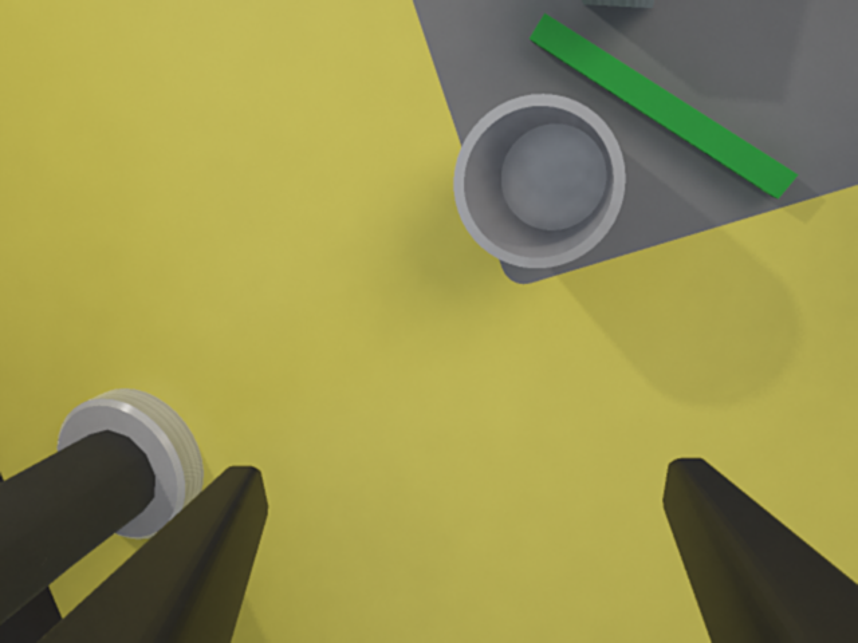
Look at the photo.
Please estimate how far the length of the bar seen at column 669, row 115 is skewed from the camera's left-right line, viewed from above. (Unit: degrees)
32
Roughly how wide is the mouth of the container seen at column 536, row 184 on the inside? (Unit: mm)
54
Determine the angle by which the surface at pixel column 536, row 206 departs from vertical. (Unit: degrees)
90
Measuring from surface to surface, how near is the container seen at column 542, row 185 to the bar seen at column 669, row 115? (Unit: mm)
14
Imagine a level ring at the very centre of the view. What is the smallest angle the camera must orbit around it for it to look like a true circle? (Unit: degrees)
22
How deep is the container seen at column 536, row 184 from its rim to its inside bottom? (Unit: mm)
55
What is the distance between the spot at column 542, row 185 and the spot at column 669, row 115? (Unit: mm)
58
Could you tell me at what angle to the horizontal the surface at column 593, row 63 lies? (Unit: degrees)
0
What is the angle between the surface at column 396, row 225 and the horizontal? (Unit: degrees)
0
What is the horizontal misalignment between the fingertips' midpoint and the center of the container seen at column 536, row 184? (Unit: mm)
58
